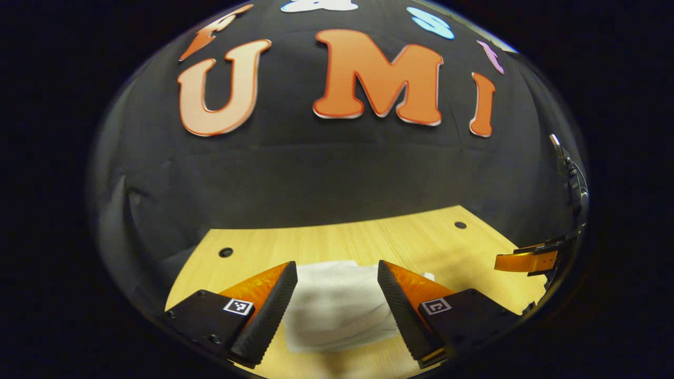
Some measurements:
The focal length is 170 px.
Compute the depth of the black booth wall at (337, 169) in camera coordinates. Use centimetres.
approximately 44.2 centimetres
what depth is pixel (199, 189) at
Use centimetres.
approximately 41.0 centimetres
How far from the camera would you say pixel (287, 79) is? Use centimetres.
approximately 30.3 centimetres
How far into the scene is the pale wooden table at (410, 239), counting from the camera? Use centimetres.
approximately 44.9 centimetres
When you look at this picture and think about how far things are from the camera, which would you say is nearer, pixel (359, 240) or pixel (372, 120)?
pixel (372, 120)
I need the actual distance from the black booth wall at (337, 169) to the pale wooden table at (410, 239), not the on-screen one. Use centimetres.
approximately 31.3 centimetres
Which of pixel (262, 293) and pixel (463, 262) is at the greater distance from the camera?
pixel (463, 262)
What distance separates pixel (465, 278) from the camera? Use centimetres.
approximately 26.7 centimetres
